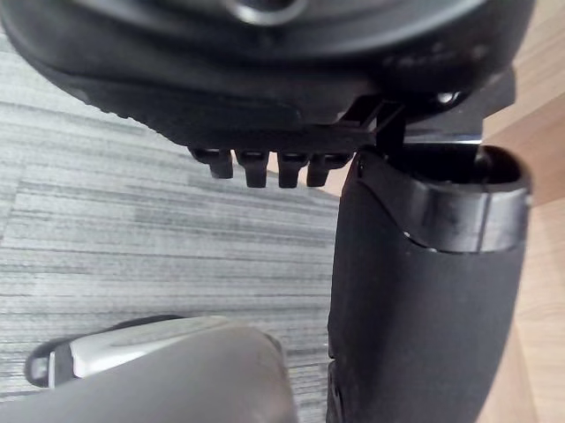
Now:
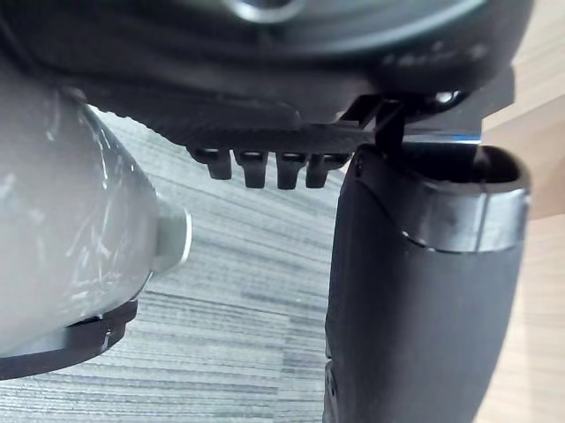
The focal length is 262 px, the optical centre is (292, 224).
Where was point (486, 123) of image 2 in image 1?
[488, 123]
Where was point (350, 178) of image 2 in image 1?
on the gripper
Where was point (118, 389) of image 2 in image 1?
out of view
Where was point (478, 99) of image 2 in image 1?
on the gripper
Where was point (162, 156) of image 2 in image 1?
[154, 232]
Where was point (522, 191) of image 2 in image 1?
on the gripper
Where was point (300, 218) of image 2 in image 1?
[309, 254]
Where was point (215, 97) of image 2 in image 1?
on the gripper
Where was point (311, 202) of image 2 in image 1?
[316, 234]
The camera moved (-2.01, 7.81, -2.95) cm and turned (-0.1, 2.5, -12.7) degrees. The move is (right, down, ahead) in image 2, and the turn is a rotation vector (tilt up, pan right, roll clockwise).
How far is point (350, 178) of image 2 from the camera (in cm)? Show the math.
In image 1: it moves with the camera, so can't triangulate
Depth ≈ 5.8 cm
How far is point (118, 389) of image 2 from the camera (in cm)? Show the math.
In image 1: out of view, so can't triangulate
Depth ≈ 36.1 cm
